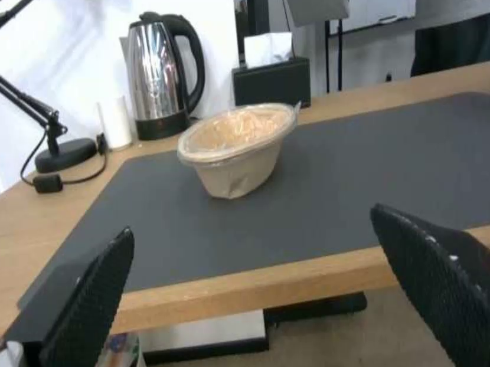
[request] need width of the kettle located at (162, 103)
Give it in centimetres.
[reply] roughly 20.0 centimetres
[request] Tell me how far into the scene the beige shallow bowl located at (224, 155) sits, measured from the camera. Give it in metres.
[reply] Looks like 0.319 metres.
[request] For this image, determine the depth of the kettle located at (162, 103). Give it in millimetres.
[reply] Looks like 723 millimetres.
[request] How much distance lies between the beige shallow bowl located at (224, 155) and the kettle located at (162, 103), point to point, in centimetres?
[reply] 45.8 centimetres
